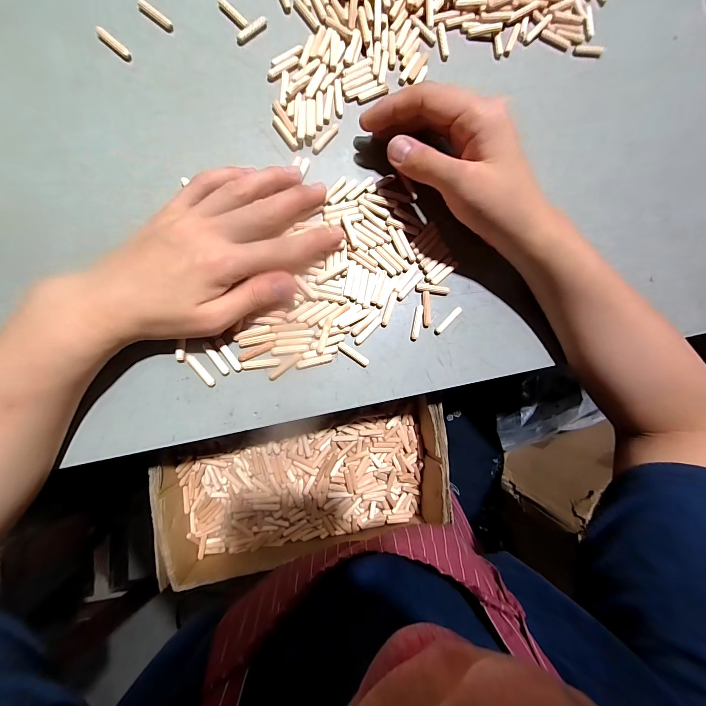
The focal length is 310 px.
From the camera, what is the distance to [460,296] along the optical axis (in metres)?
0.272

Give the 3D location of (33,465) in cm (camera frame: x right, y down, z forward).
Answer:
(-21.2, 7.4, 20.4)

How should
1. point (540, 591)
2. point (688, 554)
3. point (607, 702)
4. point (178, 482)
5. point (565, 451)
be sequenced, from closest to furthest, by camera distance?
point (607, 702)
point (688, 554)
point (540, 591)
point (178, 482)
point (565, 451)

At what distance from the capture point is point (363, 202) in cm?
26.0

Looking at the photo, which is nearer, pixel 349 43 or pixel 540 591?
pixel 540 591

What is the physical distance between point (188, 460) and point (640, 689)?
38.2 centimetres

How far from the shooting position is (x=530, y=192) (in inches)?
8.11

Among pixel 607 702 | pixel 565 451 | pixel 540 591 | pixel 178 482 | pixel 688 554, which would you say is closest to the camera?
pixel 607 702

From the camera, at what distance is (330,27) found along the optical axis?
0.852 ft

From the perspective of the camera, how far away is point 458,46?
0.281 m

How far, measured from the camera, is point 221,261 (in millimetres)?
201

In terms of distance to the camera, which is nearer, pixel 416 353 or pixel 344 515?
pixel 416 353

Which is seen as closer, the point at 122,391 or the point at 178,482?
the point at 122,391

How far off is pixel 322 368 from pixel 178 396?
0.114 m

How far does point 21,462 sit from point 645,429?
46.1 cm

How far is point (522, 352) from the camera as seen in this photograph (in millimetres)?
280

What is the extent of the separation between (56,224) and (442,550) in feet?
1.261

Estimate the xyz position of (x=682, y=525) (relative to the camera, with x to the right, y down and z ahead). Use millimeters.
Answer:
(218, 114, 205)

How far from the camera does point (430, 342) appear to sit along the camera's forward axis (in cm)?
26.9

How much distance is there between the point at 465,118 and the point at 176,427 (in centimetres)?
30.0

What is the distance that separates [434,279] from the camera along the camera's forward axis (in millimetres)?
266

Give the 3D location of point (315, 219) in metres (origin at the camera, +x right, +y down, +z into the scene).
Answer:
(-0.032, -0.112, 0.259)

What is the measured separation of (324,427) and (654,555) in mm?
274
